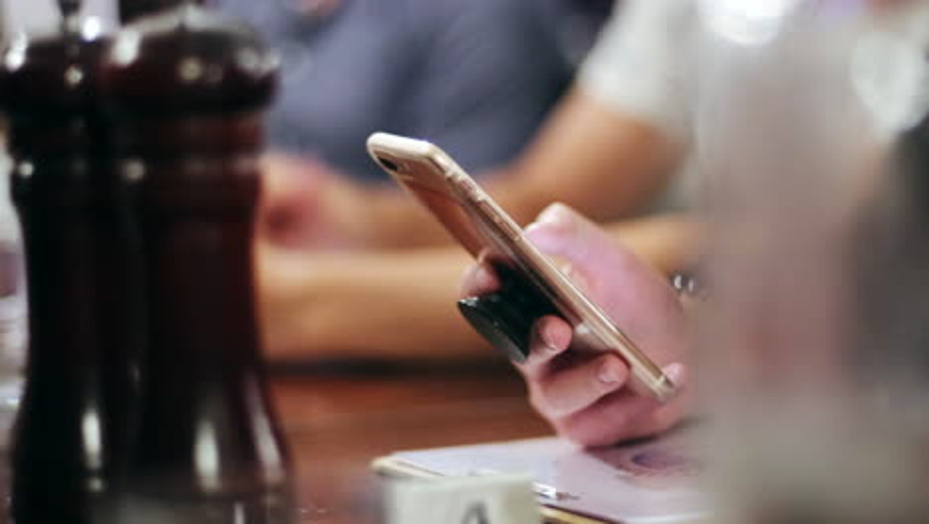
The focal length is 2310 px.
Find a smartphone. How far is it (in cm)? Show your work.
Location: (507, 249)
Edges: (376, 133), (673, 392)
Size in pixels = √((673 - 376)² + (392 - 133)²) = 394 px
True size ≈ 13.5 cm
Depth = focal length × true size / size in pixels = 2310 × 13.5 / 394 = 79.1 cm
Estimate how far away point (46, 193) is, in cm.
75.3
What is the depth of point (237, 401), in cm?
70.5
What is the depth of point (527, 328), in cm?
80.8
